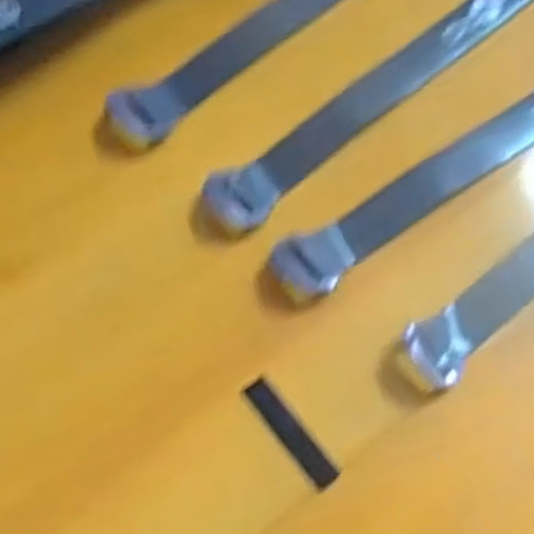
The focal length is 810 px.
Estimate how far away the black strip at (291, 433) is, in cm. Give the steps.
Opposite edges: (250, 383), (332, 484)
Physical size ≈ 4.8 cm
Apparent size = √((332 - 250)² + (484 - 383)²) = 130 px
Depth = focal length · physical size / apparent size = 810 · 4.8 / 130 = 29.9 cm
